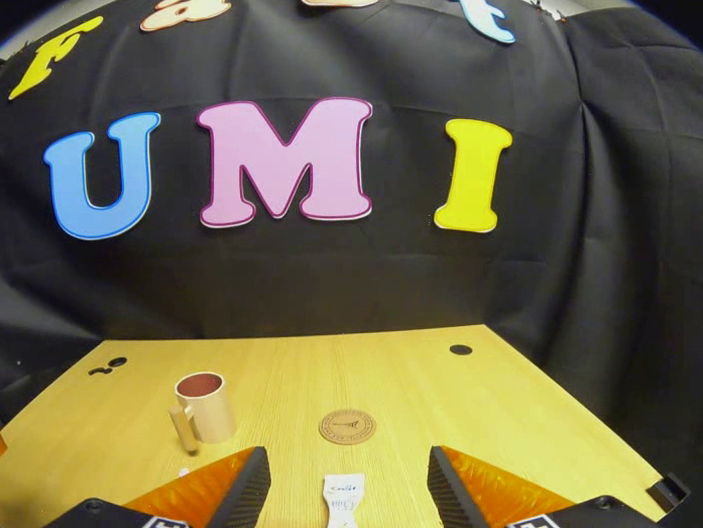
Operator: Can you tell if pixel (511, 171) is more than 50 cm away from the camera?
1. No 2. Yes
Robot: 2. Yes
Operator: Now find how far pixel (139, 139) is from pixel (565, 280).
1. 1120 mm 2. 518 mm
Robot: 1. 1120 mm
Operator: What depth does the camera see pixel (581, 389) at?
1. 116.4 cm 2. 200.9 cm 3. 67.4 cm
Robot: 3. 67.4 cm
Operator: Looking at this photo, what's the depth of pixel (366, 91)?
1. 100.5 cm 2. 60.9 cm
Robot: 2. 60.9 cm
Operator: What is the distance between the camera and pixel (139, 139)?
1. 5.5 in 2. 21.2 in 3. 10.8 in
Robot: 2. 21.2 in
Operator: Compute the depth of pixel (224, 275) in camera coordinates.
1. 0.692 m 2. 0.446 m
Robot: 1. 0.692 m
